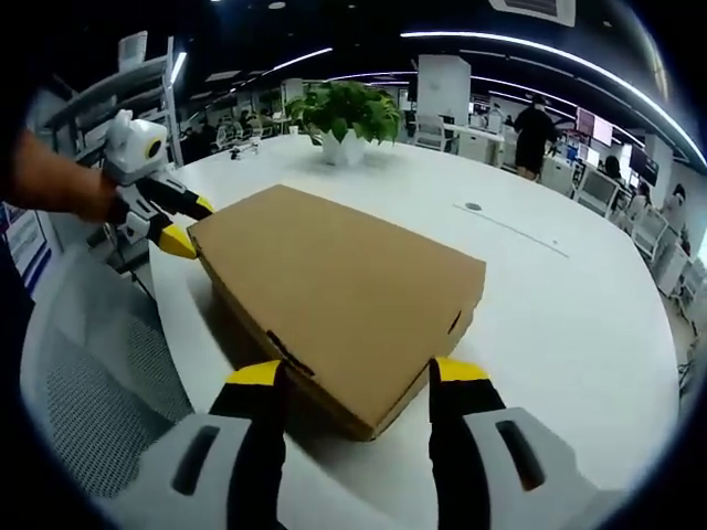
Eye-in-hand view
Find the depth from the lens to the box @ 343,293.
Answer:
That's 15.1 cm.
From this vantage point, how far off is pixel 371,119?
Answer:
I'd say 60.2 cm.
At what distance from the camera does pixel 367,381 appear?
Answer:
Roughly 10.4 cm.
